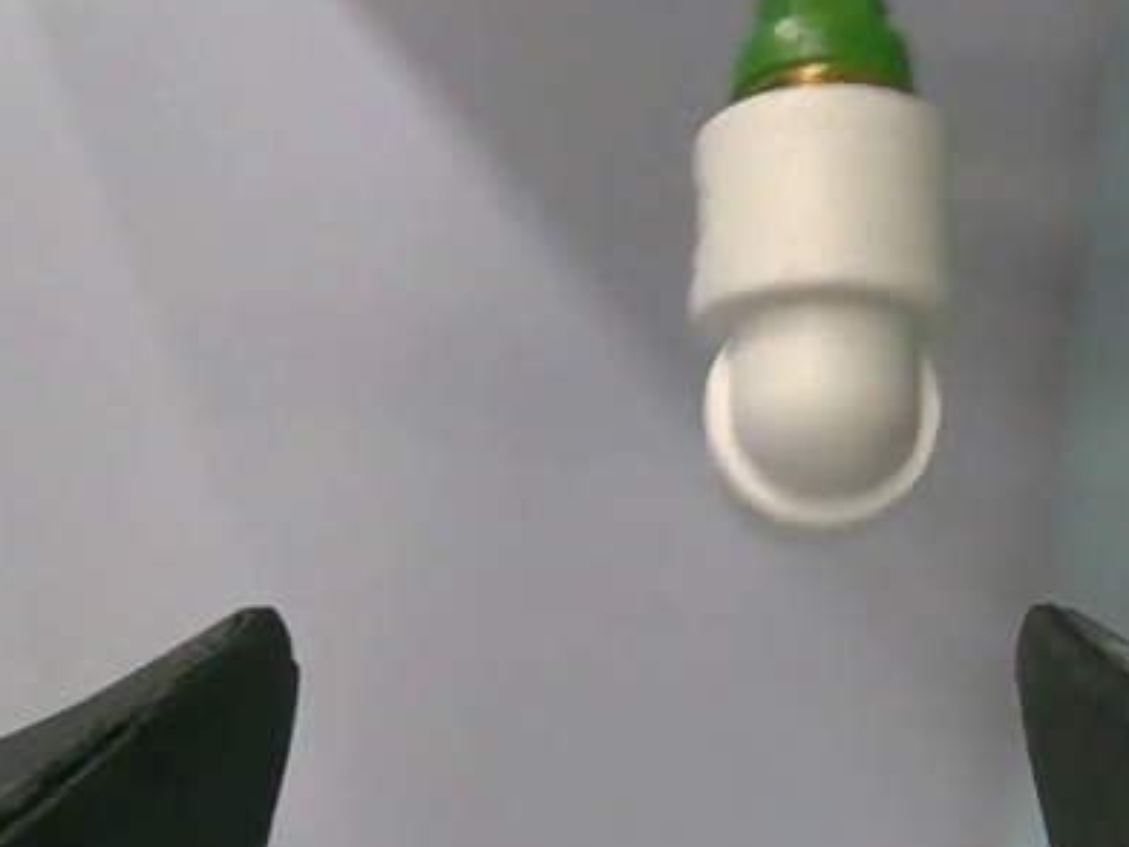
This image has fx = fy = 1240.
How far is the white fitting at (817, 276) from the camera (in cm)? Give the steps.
Physical size ≈ 6.1 cm
Opposite edges: (817, 84), (817, 528)
Size in pixels = 528 - 84 = 444 px
Distance from the camera = focal length * physical size / size in pixels = 1240 * 6.1 / 444 = 17.0 cm
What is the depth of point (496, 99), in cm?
78.4
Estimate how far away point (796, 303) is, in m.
0.167
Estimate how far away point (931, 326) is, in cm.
17.2
